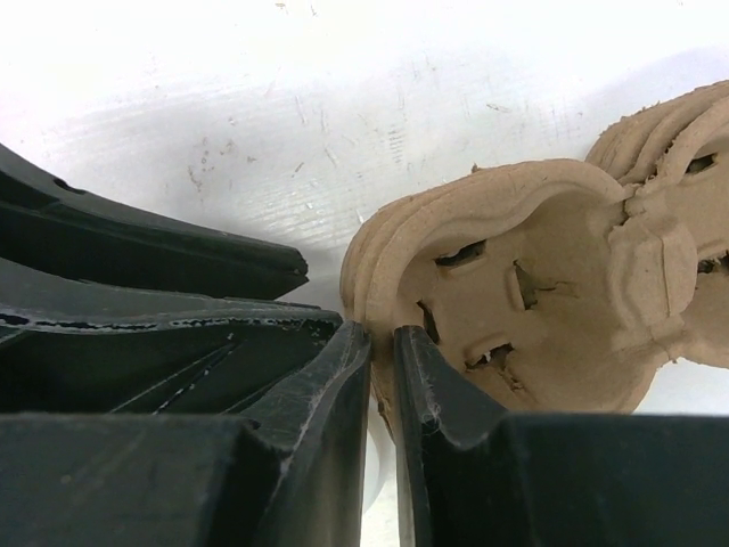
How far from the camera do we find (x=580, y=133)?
0.837 ft

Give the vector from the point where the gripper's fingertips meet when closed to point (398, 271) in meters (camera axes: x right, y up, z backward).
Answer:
(0.005, 0.019, -0.002)

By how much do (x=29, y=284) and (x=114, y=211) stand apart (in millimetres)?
55

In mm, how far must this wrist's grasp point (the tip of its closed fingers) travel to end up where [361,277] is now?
18

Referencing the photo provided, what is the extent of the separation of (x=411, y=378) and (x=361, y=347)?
0.027 meters

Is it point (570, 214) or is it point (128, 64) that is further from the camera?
point (128, 64)

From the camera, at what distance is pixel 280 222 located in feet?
0.840

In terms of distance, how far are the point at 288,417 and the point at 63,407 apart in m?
0.073

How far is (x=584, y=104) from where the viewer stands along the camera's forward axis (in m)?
0.255

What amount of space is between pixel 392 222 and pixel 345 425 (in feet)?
0.252

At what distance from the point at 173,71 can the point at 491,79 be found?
0.534 ft

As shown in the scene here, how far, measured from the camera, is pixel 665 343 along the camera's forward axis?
175 mm

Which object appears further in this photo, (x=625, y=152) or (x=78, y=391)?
(x=625, y=152)

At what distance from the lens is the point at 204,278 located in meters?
0.171

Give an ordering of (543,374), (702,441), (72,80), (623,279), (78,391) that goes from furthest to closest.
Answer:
(72,80)
(543,374)
(623,279)
(78,391)
(702,441)

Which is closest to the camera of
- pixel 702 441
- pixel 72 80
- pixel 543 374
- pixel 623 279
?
pixel 702 441

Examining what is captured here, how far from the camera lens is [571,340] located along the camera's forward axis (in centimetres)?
19.2

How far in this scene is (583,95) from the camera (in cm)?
25.5

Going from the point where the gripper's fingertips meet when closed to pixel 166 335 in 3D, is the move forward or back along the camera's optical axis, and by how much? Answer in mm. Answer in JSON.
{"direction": "back", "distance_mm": 26}

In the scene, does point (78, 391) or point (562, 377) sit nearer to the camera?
point (78, 391)

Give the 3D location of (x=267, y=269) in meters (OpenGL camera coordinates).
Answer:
(-0.034, 0.001, -0.178)

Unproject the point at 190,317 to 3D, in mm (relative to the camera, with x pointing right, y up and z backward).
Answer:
(-43, -11, -126)

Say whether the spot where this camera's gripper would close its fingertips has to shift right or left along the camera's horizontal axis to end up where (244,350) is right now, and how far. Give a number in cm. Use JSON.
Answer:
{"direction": "left", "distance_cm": 3.8}

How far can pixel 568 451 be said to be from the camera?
3.1 cm

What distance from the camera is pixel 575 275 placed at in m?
0.186

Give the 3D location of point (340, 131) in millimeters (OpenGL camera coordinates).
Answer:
(-12, 73, -255)

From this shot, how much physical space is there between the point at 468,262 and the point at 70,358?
0.141 m
